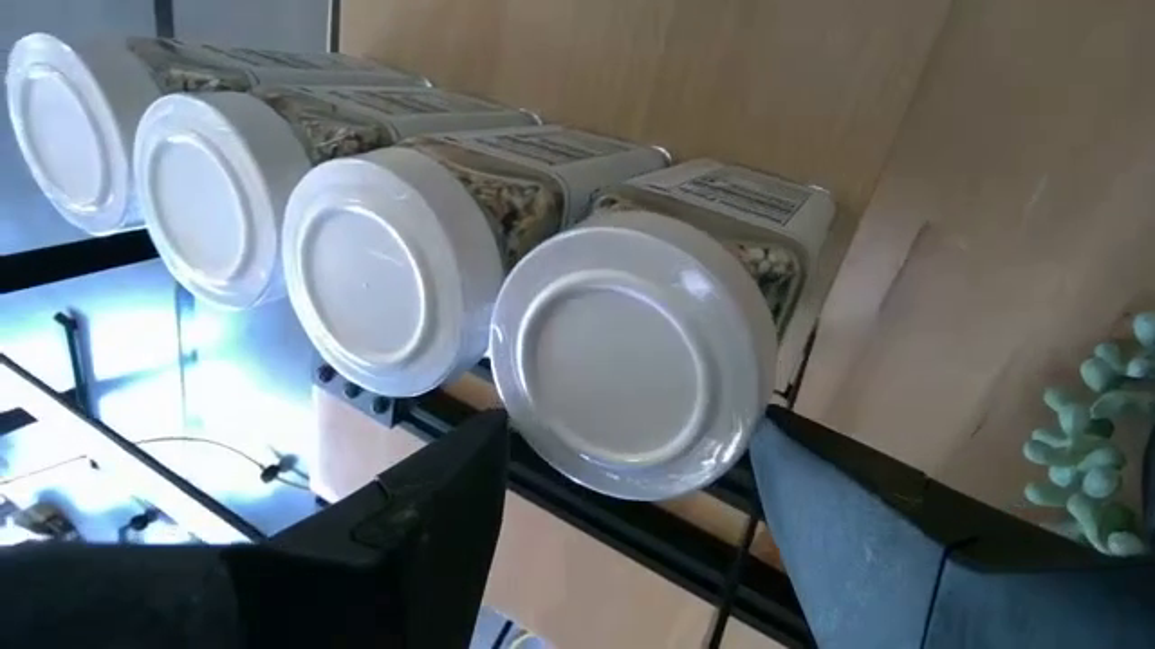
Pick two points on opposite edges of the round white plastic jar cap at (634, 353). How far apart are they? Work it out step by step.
Actual size ≈ 4.4 cm
Endpoints: (504, 289), (758, 415)
Size in pixels = sqrt((758 - 504)^2 + (415 - 289)^2) = 284 px
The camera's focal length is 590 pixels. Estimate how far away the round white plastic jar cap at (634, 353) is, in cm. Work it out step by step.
Depth = focal length * actual size / size in pixels = 590 * 4.4 / 284 = 9.1 cm
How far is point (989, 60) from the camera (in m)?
0.172
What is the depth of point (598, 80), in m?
0.181
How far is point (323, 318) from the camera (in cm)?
11.2
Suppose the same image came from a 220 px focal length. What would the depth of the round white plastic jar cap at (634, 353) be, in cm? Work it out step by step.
Depth = focal length * actual size / size in pixels = 220 * 4.4 / 284 = 3.4 cm
